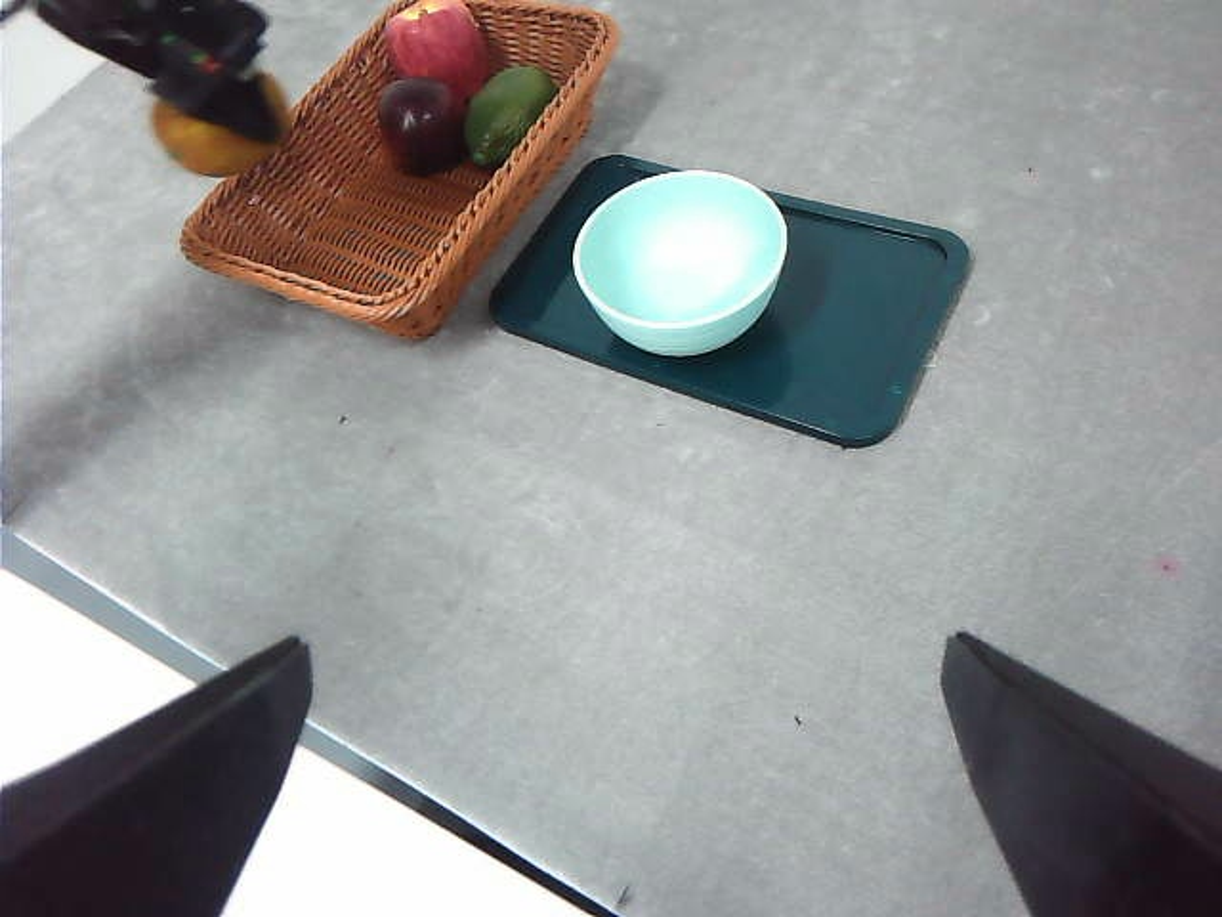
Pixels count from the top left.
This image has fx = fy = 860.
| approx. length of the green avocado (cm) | 7.3 |
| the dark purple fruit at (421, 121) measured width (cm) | 5.5 |
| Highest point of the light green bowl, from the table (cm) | 5.6 |
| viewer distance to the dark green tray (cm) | 50.2 |
